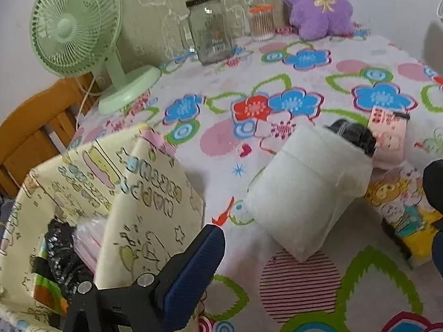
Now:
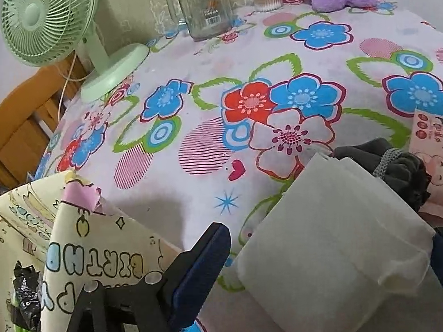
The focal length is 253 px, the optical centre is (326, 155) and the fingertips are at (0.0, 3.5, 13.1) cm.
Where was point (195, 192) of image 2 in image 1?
[214, 167]
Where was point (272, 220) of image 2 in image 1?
[271, 166]
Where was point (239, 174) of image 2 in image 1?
[247, 153]
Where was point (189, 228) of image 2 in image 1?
[210, 189]
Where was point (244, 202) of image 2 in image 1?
[251, 169]
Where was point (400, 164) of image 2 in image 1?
[353, 128]
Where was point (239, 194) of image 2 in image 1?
[247, 165]
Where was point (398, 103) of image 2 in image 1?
[362, 103]
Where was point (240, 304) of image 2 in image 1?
[247, 233]
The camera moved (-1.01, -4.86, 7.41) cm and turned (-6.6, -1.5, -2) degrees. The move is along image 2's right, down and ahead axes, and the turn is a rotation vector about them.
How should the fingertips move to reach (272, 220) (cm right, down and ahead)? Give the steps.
Match in image 1: (271, 166)
Lens distortion: small
Without the rotation = (271, 166) rotated by (6.6, 1.5, 2) degrees = (278, 135)
Shift in y = 135 - 220 = -85 px
Pixels from centre = 135 - 155 = -20 px
Depth = (focal length * move down - pixels from centre * move ahead) / shift = (253 * (-4.86) - (-20) * 7.41) / (-85) = (-1229.58 - (-148.2)) / (-85) = -1081.38 / (-85) = 12.7 cm
Right of the camera ~ -2.8 cm
Down from the camera ~ 3.4 cm
From the fingertips = (right, down, depth) - fingertips = (-2.8, 3.4, 12.7) - (0.0, 3.5, 13.1) = (-2.8, -0.1, -0.4) cm
Would the fingertips close on that exact spot? maybe
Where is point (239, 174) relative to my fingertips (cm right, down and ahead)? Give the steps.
Match in image 1: (247, 153)
Lens distortion: small
Without the rotation = (247, 153) rotated by (6.6, 1.5, 2) degrees = (254, 121)
Shift in y = 121 - 174 = -53 px
Pixels from centre = 121 - 155 = -34 px
Depth = (focal length * move down - pixels from centre * move ahead) / shift = (253 * (-4.86) - (-34) * 7.41) / (-53) = (-1229.58 - (-251.94)) / (-53) = -977.64 / (-53) = 18.4 cm
Right of the camera ~ -6.7 cm
Down from the camera ~ 1.5 cm
From the fingertips = (right, down, depth) - fingertips = (-6.7, 1.5, 18.4) - (0.0, 3.5, 13.1) = (-6.7, -2.0, 5.3) cm
Would the fingertips close on that exact spot? no
